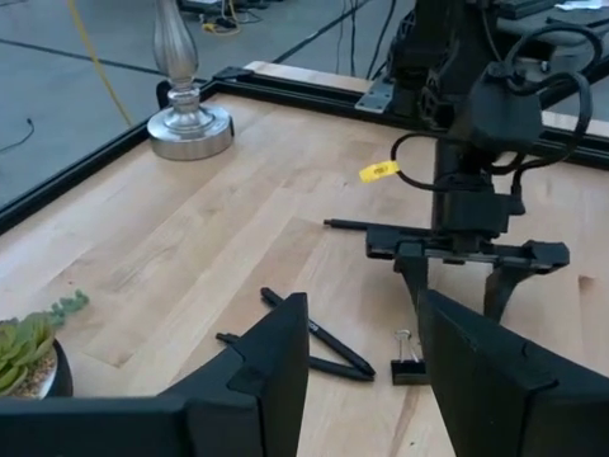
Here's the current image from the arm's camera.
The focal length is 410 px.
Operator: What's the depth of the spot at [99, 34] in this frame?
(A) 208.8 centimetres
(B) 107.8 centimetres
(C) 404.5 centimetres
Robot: (C)
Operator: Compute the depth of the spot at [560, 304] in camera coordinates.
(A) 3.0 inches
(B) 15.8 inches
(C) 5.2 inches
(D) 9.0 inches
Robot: (B)
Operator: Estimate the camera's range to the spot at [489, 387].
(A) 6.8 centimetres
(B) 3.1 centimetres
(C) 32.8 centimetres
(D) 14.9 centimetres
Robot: (A)
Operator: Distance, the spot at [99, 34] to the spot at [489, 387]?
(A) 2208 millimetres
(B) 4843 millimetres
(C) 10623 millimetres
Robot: (B)
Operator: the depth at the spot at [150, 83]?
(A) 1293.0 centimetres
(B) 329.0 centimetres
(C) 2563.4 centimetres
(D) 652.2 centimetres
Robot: (B)
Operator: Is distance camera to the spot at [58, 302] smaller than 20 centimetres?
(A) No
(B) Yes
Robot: (A)
